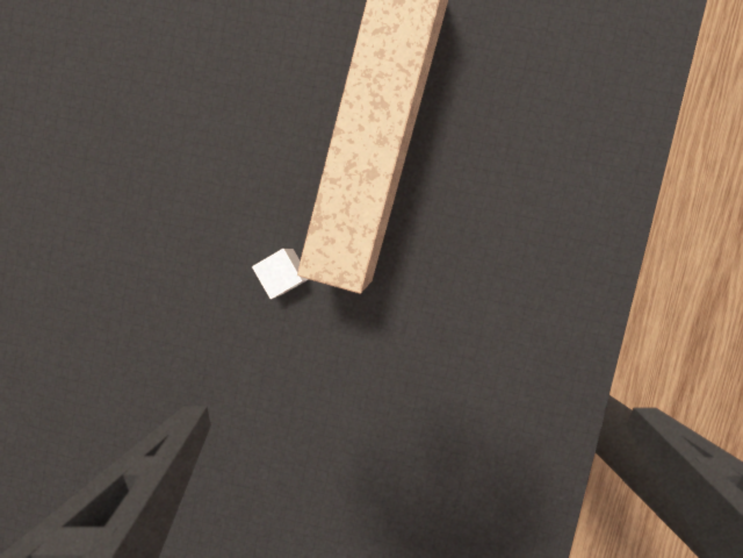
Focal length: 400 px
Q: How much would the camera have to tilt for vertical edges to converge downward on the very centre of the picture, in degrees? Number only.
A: 5
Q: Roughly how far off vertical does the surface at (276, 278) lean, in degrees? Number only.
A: 90
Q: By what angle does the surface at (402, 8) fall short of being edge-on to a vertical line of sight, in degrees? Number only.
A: 90
